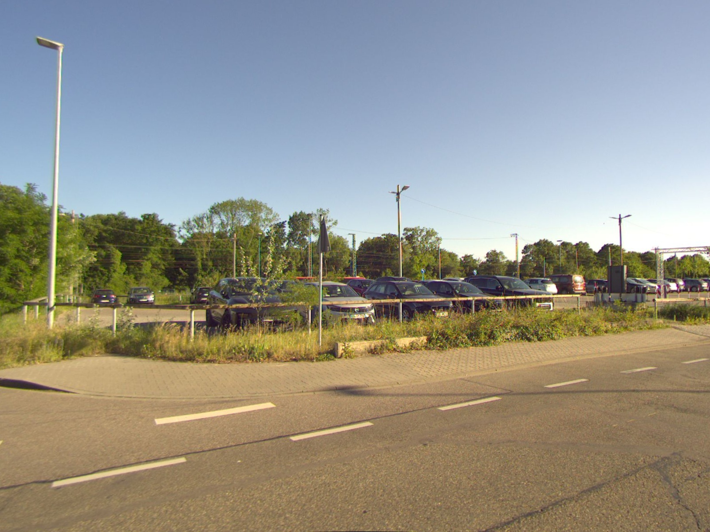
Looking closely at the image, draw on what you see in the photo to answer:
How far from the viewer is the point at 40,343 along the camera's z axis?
9.46m

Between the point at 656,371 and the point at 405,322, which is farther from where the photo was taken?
the point at 405,322

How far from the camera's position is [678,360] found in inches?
295

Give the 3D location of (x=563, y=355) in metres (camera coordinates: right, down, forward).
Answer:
(4.05, 1.68, 8.38)

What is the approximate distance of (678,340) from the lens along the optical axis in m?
10.4

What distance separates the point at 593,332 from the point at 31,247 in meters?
22.2

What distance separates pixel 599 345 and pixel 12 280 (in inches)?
885

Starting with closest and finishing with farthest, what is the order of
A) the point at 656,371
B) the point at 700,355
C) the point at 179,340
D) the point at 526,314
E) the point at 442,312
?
the point at 656,371
the point at 700,355
the point at 179,340
the point at 526,314
the point at 442,312

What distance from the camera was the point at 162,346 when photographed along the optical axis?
31.4ft

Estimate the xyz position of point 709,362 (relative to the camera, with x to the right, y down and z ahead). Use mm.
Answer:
(6081, 1600, 7342)

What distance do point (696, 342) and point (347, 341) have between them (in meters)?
8.22

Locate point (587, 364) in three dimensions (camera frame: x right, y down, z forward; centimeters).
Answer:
(405, 164, 750)

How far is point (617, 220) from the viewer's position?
1903 inches

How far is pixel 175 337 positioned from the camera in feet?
32.4

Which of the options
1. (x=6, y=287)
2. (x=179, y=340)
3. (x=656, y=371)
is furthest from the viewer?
(x=6, y=287)

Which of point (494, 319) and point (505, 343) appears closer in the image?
point (505, 343)

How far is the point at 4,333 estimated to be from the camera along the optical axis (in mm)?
11109

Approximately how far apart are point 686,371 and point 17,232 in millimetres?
22952

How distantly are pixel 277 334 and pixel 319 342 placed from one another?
1178 mm

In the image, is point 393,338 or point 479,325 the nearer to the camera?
point 393,338

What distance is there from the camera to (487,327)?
35.1 ft

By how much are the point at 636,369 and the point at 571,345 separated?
277cm

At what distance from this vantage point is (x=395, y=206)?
33.4 meters
